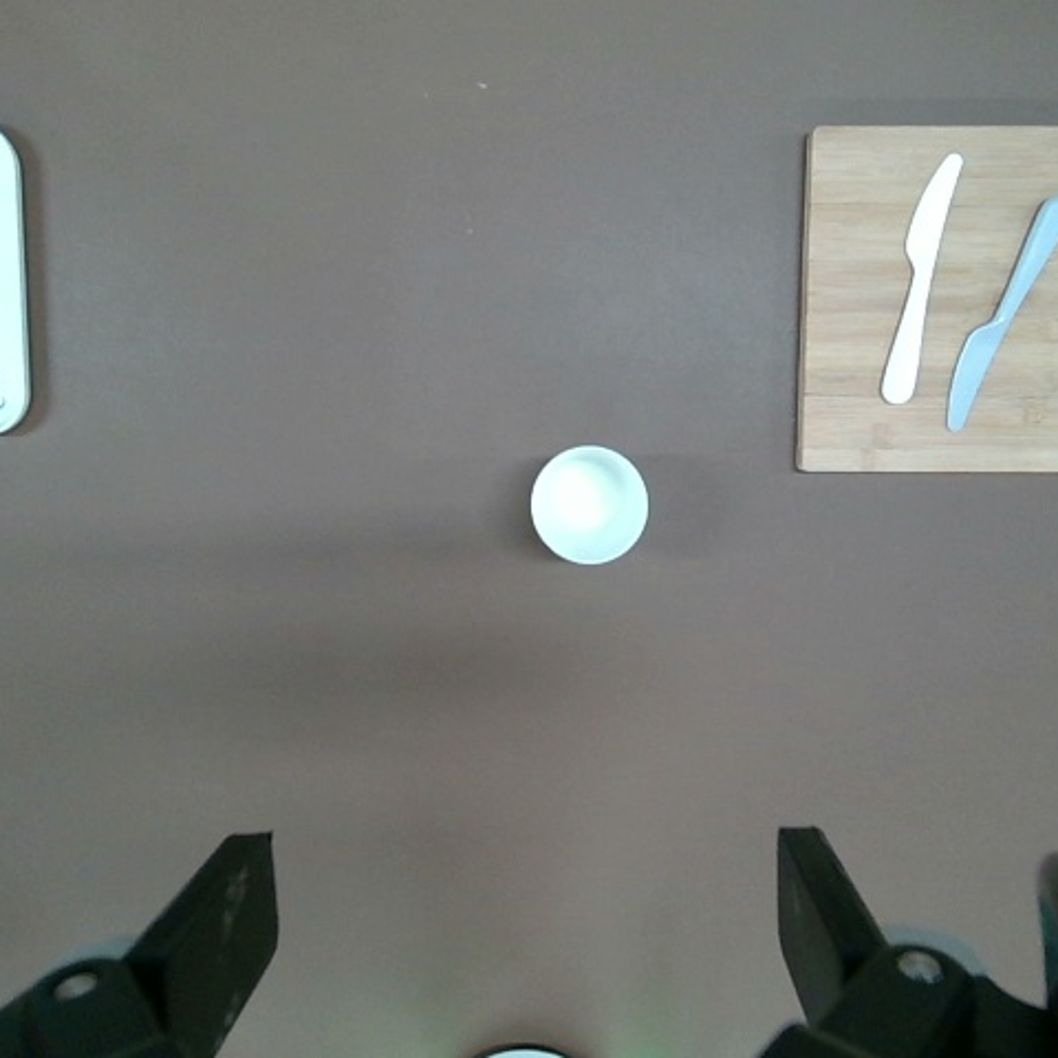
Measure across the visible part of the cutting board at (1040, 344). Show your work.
Actual size ≈ 23.7 cm
Edges: (1040, 128), (1040, 470)
Size in the image = 470 - 128 = 342 px
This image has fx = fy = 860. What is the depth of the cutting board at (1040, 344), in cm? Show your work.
Depth = focal length × actual size / size in the image = 860 × 23.7 / 342 = 59.6 cm
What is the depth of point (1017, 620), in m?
0.644
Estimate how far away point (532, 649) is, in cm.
64.8
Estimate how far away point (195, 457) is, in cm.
62.7
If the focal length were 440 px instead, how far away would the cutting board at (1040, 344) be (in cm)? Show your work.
Depth = focal length × actual size / size in the image = 440 × 23.7 / 342 = 30.5 cm
